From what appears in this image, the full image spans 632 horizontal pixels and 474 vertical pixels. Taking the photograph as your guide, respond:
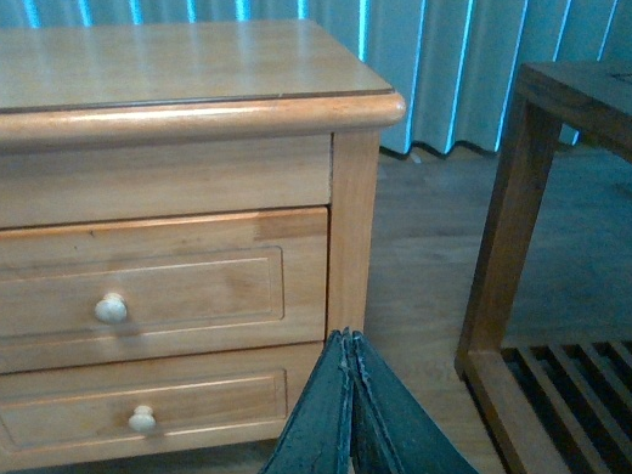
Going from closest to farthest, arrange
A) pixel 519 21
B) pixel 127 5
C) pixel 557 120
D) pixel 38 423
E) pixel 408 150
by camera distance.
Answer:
pixel 38 423 → pixel 557 120 → pixel 127 5 → pixel 519 21 → pixel 408 150

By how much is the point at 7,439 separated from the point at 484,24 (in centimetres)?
147.7

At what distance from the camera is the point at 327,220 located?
0.41 meters

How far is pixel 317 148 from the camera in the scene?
1.217 feet

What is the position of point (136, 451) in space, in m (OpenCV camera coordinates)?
(-0.196, 0.235, 0.519)

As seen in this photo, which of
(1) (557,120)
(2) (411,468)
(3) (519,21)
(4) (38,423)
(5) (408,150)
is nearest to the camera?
(2) (411,468)

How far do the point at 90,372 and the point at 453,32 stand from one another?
52.50 inches

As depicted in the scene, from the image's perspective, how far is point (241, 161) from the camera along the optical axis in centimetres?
36.5

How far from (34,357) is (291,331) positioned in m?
0.23

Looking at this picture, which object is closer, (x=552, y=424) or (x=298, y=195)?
(x=298, y=195)

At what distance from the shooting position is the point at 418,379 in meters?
0.78

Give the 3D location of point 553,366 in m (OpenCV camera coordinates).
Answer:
(0.362, 0.198, 0.751)

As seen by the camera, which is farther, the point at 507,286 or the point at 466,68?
the point at 466,68

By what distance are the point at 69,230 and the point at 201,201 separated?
10.4 centimetres

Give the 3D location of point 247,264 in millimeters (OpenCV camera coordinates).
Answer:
(-59, 23, 410)

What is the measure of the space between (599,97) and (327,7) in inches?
40.58

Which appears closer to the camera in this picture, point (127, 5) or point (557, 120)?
point (557, 120)

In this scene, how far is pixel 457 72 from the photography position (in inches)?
57.19

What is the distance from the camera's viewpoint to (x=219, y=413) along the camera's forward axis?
510mm

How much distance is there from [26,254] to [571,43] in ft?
5.06

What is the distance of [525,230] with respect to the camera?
63.9 cm

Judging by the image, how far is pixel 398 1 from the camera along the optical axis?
52.16 inches

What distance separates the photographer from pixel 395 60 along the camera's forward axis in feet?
4.64
